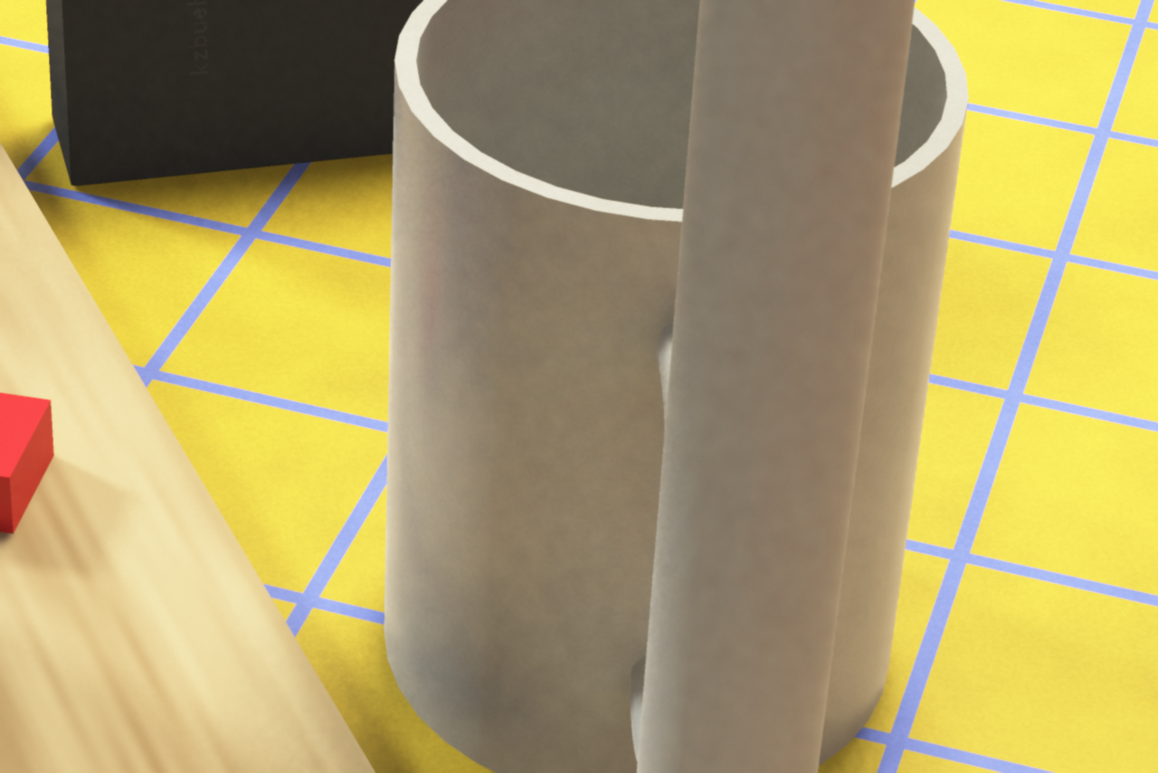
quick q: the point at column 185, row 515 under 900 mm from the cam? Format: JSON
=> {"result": true}
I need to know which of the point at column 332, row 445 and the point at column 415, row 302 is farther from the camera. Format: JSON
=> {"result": "point at column 332, row 445"}
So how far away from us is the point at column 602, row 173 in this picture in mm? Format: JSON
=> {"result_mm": 510}
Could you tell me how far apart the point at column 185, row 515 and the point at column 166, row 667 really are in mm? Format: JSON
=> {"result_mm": 37}
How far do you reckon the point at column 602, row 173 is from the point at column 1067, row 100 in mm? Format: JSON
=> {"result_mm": 185}
